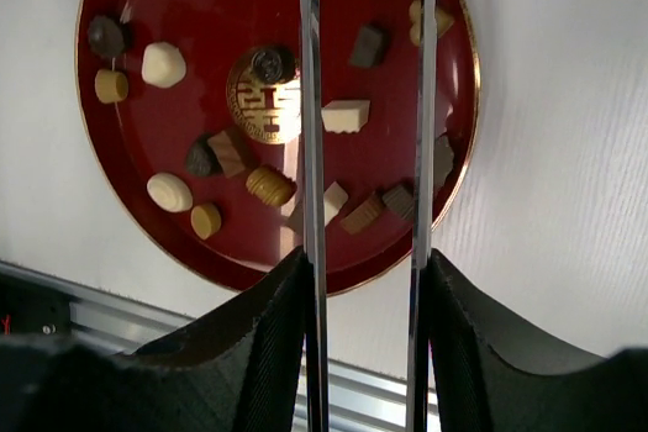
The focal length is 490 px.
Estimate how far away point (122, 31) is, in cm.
35.4
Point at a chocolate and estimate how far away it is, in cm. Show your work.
Pixel: (109, 35)
Endpoints: (88, 37), (130, 37)
Span in pixels = 130 - 88 = 42 px
Real span ~ 2.9 cm
Depth = focal length * real span / span in pixels = 490 * 2.9 / 42 = 33.8 cm
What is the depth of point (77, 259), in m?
0.448
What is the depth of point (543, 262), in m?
0.330
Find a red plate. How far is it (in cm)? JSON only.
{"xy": [221, 4], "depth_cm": 34.2}
